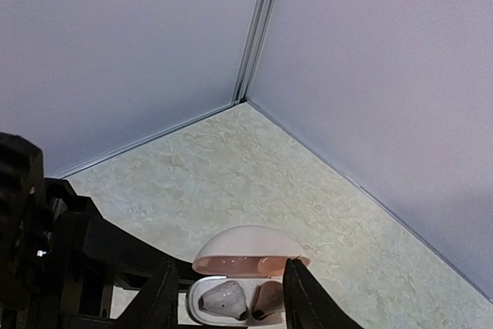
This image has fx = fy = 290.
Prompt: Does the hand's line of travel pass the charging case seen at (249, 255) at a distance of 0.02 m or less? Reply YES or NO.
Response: YES

